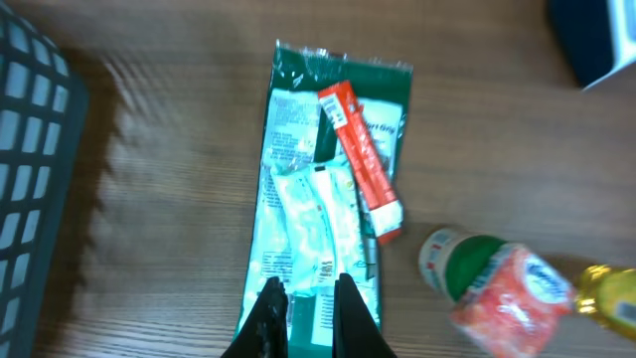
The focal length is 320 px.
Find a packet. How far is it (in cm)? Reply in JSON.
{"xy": [606, 298], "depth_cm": 30.3}
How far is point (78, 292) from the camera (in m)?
0.31
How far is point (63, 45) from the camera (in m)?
0.32
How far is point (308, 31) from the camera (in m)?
0.33
